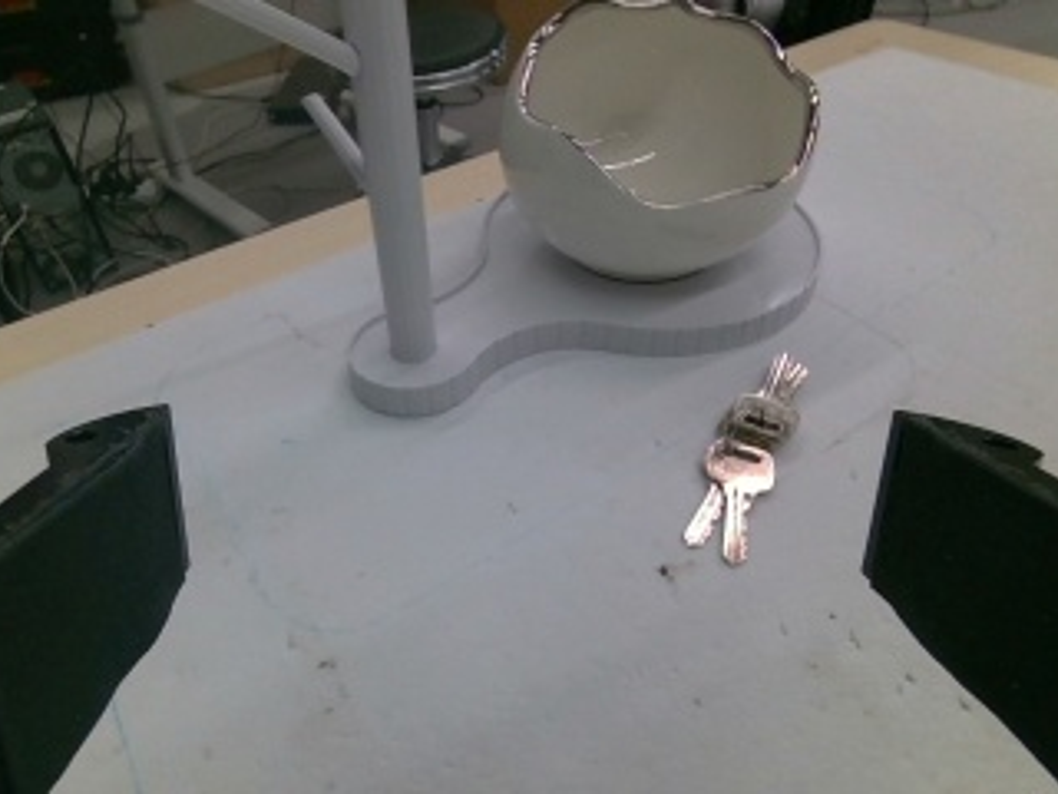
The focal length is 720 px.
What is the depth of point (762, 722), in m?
0.203
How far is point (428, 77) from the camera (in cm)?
114.0
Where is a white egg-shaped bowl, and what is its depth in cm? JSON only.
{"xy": [659, 114], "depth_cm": 35.7}
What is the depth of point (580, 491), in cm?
26.7
